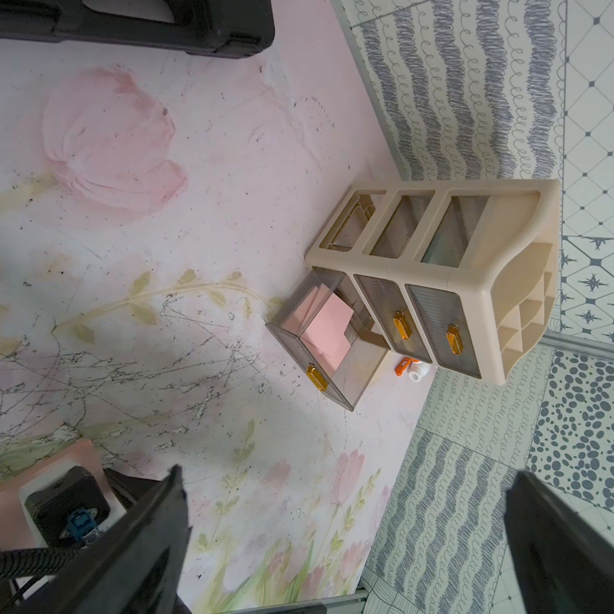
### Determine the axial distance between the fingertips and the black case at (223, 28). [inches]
around 11.3 inches

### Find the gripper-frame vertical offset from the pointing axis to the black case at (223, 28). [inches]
up by 5.8 inches

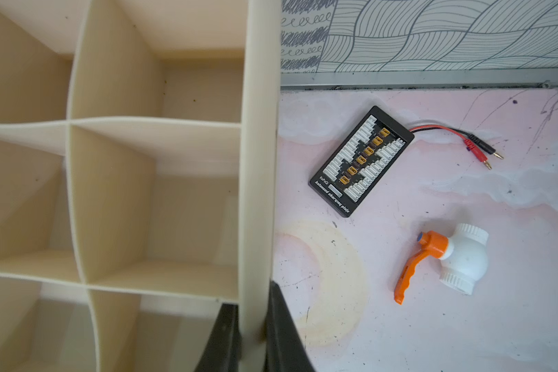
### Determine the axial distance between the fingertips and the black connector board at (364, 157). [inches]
around 9.2 inches

